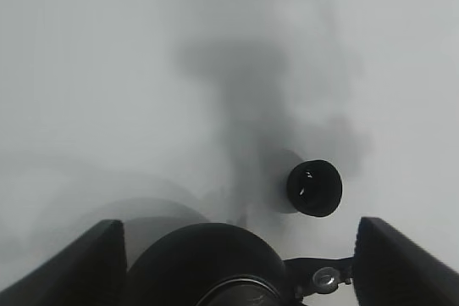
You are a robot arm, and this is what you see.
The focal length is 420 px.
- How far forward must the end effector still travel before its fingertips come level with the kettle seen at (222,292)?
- about 11 cm
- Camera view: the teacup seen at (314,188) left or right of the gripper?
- right
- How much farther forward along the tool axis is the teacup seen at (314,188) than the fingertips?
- about 24 cm
